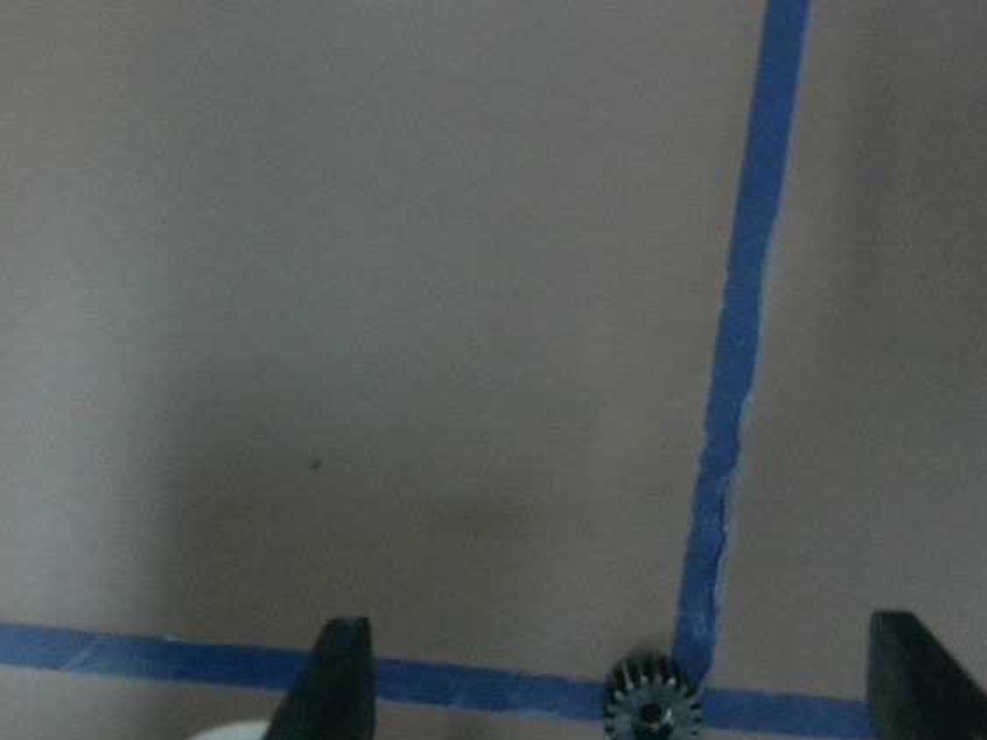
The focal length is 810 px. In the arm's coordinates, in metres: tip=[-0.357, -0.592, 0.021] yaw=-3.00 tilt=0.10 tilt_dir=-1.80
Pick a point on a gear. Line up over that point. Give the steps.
Gear: pixel (649, 704)
Where the gripper would land: (601, 584)
Offset right in the image ≈ 0.010 m
Offset up in the image ≈ -0.027 m
Image right, in the arm's axes = (cos(yaw), sin(yaw)) = (cos(-3.00), sin(-3.00)) = (-0.990, -0.141)
Image up, in the arm's axes = (-sin(yaw), cos(yaw)) = (0.141, -0.990)
Move = offset right × image right + offset up × image up = 0.010 × (-0.990, -0.141) + (-0.027) × (0.141, -0.990) = (-0.014, 0.025) m
Goal = tip + move = (-0.357, -0.592) + (-0.014, 0.025) = (-0.371, -0.567) m
Length of the move = √((-0.014)² + 0.025²) = 0.029 m
Lined up to begin with (within 0.02 m)? 0.029 ≥ 0.02, so no
